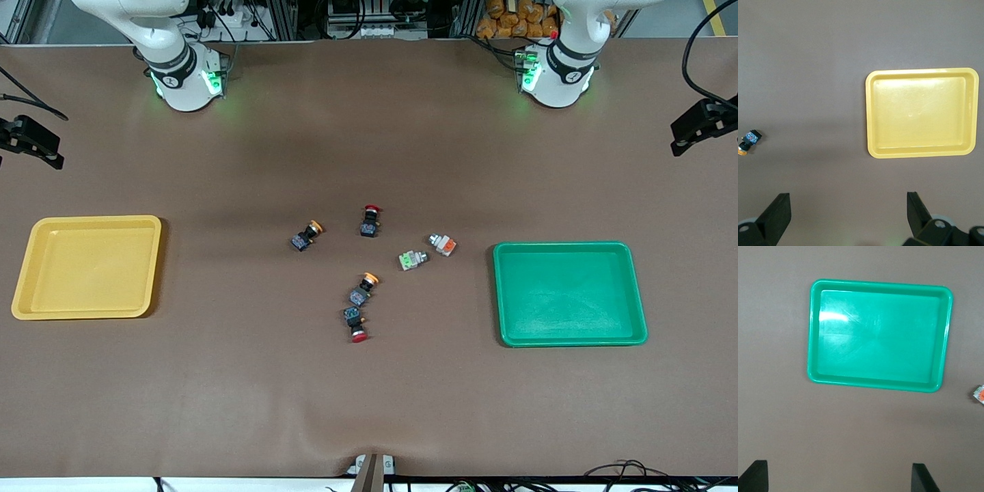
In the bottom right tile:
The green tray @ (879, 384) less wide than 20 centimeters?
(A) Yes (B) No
(B)
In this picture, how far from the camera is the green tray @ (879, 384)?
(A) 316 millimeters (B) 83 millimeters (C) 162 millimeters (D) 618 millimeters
(D)
